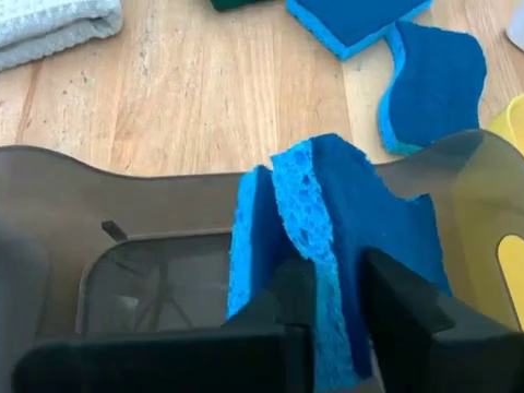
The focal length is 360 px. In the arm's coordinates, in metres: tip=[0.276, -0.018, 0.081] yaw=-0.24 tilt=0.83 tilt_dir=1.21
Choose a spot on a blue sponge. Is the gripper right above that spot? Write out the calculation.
Blue sponge: at (341, 207)
Spot straight below the gripper: (343, 259)
Error right in the picture ≈ -0.005 m
Error up in the picture ≈ 0.007 m
Picture right, in the arm's axes = (cos(yaw), sin(yaw)) = (cos(-0.24), sin(-0.24)) = (0.971, -0.238)
Picture up, in the arm's axes = (-sin(yaw), cos(yaw)) = (0.238, 0.971)
Move = error right × picture right + error up × picture up = -0.005 × (0.971, -0.238) + 0.007 × (0.238, 0.971) = (-0.003, 0.008) m
New position = tip + move = (0.276, -0.018) + (-0.003, 0.008) = (0.273, -0.010) m
Length of the move = √((-0.003)² + 0.008²) = 0.009 m
Lined up (within 0.02 m)? 0.009 < 0.02, so yes
